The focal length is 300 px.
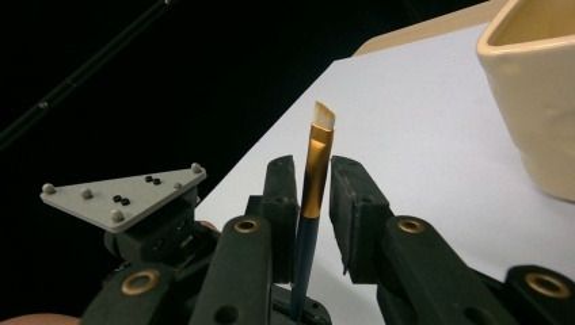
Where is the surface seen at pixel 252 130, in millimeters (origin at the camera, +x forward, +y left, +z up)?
(1218, 140, 129)

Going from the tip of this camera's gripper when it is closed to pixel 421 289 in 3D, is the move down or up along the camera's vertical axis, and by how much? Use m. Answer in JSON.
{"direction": "down", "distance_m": 0.016}

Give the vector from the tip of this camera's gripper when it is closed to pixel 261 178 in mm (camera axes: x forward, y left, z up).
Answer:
(357, 50, -19)

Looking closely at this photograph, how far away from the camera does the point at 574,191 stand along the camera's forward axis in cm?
15.8

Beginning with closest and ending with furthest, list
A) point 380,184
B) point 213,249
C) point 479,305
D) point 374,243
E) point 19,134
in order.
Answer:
point 479,305
point 374,243
point 213,249
point 380,184
point 19,134

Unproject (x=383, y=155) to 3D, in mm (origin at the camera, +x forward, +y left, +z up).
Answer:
(312, -102, 7)

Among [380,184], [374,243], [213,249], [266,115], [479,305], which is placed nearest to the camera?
[479,305]

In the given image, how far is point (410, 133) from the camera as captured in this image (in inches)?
12.13

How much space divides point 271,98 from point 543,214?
1.137m

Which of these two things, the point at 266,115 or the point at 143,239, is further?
the point at 266,115

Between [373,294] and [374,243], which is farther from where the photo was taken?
[373,294]

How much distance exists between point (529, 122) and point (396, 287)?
0.127 meters

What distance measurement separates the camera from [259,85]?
3.955ft

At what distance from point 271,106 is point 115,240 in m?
1.124

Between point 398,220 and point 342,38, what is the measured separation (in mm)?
1474

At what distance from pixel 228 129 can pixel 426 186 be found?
978 millimetres

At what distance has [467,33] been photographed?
1.219 feet

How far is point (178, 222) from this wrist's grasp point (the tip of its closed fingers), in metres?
0.106

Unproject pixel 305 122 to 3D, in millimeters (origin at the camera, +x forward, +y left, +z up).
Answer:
(507, -32, 68)

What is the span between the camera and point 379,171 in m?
0.298

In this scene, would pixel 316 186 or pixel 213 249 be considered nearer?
pixel 316 186

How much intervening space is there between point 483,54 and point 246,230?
136 mm

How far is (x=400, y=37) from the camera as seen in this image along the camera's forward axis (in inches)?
21.68

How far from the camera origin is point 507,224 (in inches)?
7.27

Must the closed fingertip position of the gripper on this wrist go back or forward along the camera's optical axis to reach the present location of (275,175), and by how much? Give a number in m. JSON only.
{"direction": "back", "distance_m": 0.021}

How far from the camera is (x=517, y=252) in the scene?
17.0cm

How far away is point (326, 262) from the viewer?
10.24 inches
